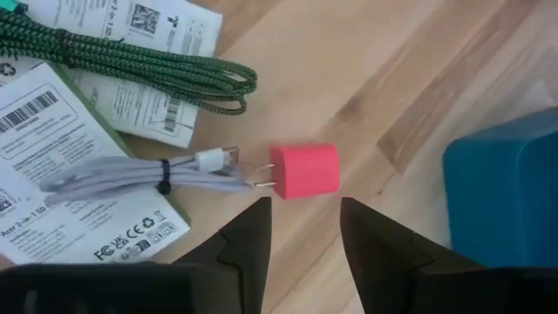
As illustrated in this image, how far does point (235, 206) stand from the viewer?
20.5 centimetres

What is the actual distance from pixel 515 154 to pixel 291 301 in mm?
195

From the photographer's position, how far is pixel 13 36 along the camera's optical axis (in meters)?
0.132

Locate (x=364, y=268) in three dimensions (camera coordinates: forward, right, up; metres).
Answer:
(0.084, 0.025, -0.033)

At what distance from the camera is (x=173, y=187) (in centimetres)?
18.9

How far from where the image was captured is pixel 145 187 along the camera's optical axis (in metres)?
0.156

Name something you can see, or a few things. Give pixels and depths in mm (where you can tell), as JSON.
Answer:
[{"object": "red-pink plug", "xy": [303, 170], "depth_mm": 179}, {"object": "green braided cord", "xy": [131, 64]}, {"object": "tied grey cable", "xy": [122, 177]}]

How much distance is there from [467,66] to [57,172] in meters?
0.318

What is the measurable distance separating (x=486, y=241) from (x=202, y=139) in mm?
241

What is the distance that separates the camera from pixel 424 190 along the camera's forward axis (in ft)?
0.839

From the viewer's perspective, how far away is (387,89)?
231 millimetres

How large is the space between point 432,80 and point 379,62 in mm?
56

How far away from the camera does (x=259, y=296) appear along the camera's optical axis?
8.3cm

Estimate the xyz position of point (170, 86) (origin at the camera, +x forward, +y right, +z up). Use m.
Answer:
(0.160, -0.062, 0.041)

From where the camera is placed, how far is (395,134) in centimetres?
23.9

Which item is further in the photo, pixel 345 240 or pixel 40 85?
pixel 40 85

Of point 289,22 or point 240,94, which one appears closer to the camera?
point 240,94

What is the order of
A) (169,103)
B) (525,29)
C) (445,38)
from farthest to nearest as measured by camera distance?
(525,29) > (445,38) > (169,103)
